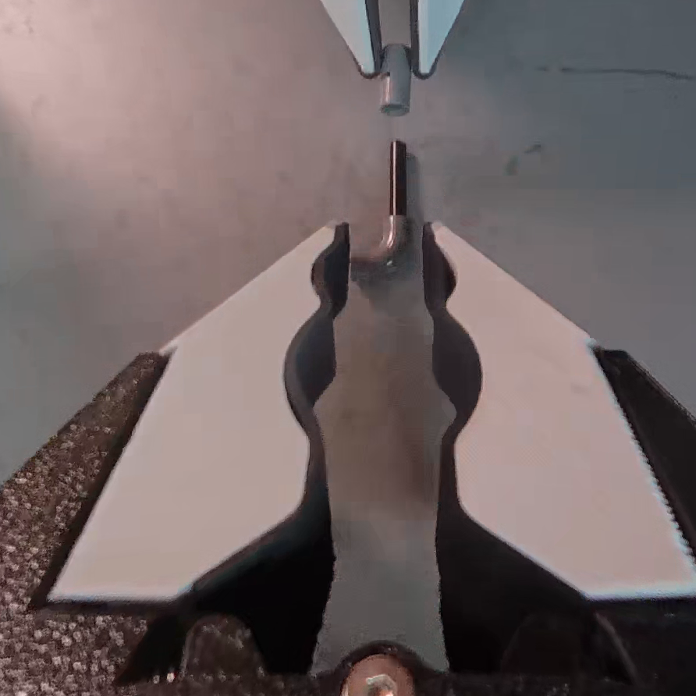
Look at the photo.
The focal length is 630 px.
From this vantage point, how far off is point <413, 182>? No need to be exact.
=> 17cm
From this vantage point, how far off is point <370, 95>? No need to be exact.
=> 17cm
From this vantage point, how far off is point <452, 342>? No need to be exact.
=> 11cm
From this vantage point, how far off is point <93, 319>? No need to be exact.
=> 17cm
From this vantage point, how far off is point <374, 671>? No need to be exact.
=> 6cm
